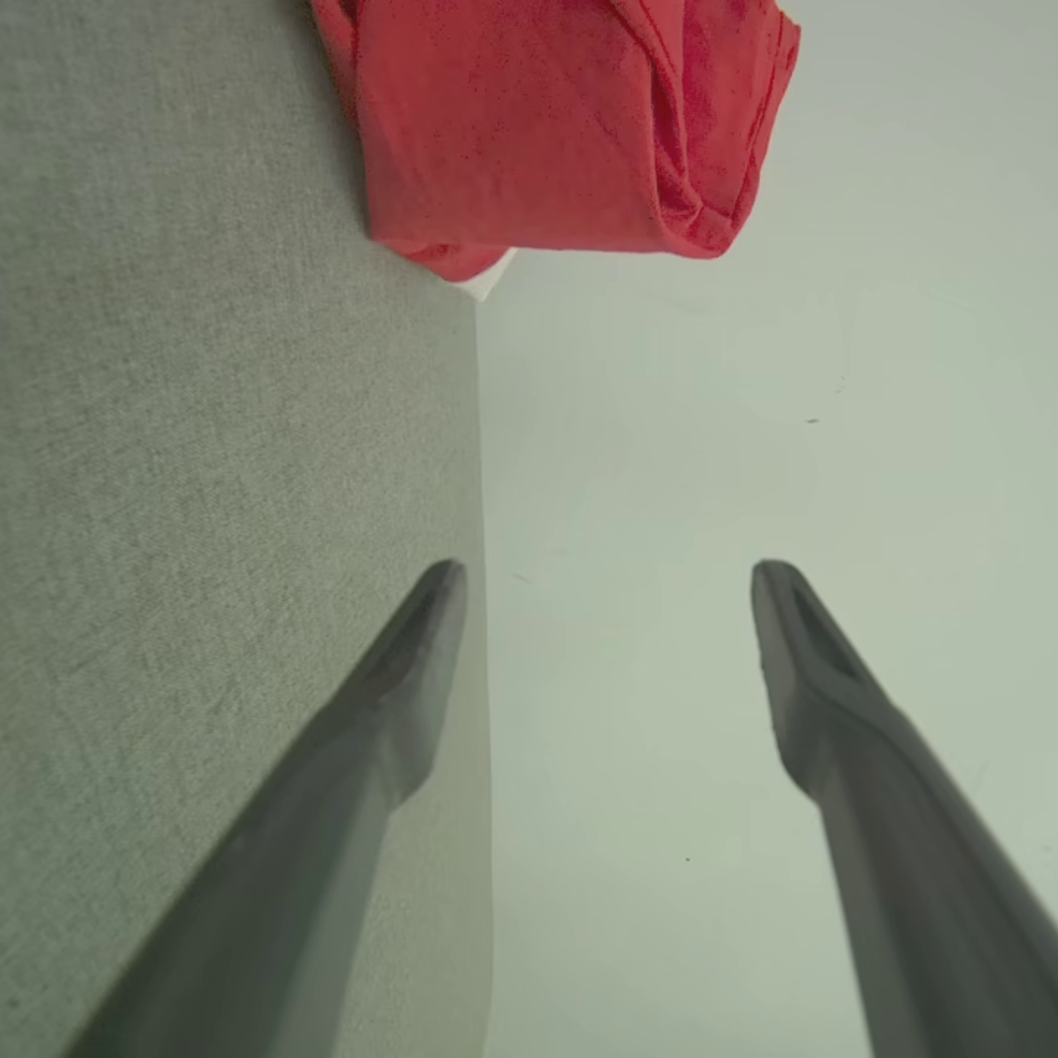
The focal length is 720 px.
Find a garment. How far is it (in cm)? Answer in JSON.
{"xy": [554, 132], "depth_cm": 18.3}
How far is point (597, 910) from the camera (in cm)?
89.0
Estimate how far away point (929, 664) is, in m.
0.668
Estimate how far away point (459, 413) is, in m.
0.356
